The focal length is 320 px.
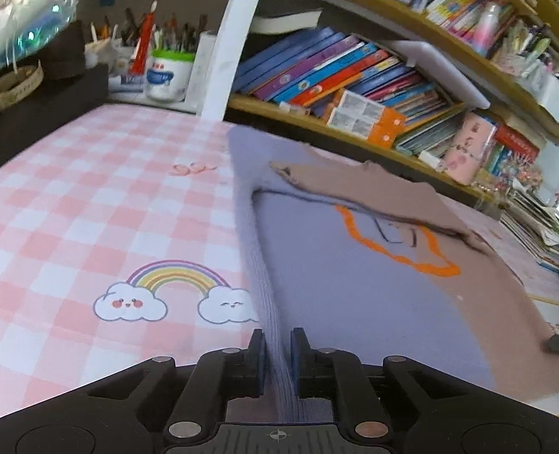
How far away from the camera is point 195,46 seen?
2.033 feet

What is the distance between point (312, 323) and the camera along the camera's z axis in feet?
0.597

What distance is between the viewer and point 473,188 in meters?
0.673

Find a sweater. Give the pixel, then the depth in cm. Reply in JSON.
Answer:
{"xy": [363, 298], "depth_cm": 21.5}

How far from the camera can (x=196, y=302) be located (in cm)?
18.4

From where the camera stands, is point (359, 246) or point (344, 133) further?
point (344, 133)

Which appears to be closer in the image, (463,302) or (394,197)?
(463,302)

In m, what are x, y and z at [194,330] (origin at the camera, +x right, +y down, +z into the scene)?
(-0.047, 0.056, 0.166)

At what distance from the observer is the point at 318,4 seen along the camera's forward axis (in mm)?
570

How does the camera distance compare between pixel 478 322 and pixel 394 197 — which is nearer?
pixel 478 322

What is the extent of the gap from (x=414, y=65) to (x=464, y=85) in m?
0.108

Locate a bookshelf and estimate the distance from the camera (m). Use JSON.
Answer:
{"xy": [342, 89], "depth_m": 0.571}

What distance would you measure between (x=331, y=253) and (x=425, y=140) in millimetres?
562

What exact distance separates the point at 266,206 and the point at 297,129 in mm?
368

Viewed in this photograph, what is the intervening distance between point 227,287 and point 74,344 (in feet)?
0.339

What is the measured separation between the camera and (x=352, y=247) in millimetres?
273

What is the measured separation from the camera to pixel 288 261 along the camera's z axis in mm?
230

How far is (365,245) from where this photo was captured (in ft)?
0.950

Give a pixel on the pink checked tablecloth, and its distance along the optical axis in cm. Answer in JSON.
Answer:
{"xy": [65, 221], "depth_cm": 20.4}

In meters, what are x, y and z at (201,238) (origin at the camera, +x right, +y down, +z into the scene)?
(-0.060, 0.008, 0.239)
